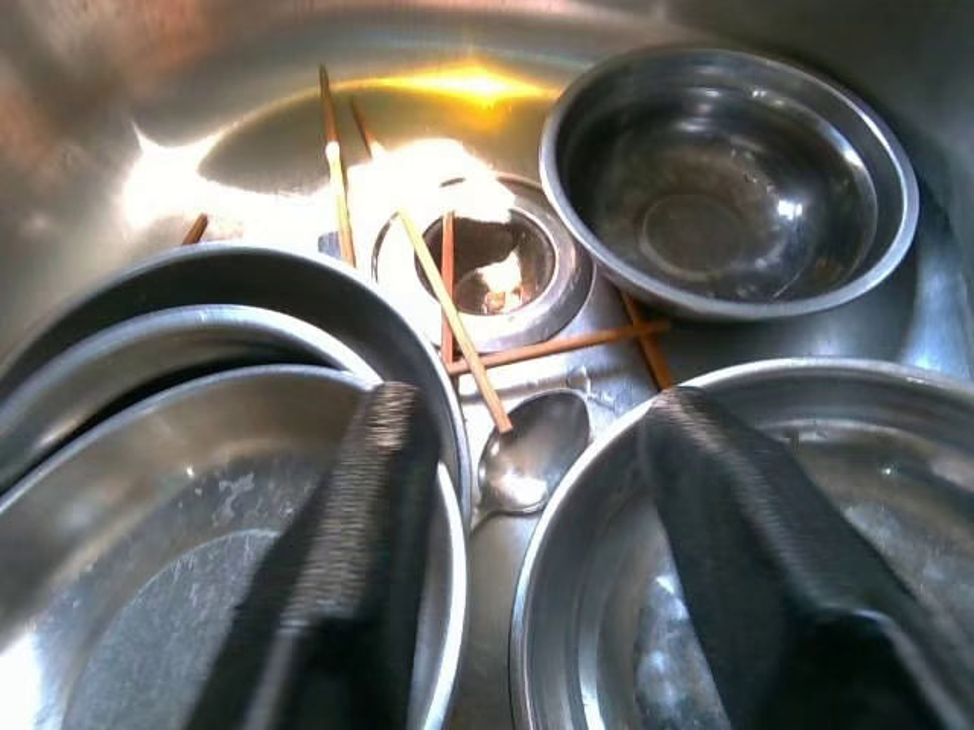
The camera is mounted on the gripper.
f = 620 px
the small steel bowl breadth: 16.0 centimetres.
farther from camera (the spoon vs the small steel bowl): The small steel bowl.
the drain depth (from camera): 31.4 centimetres.
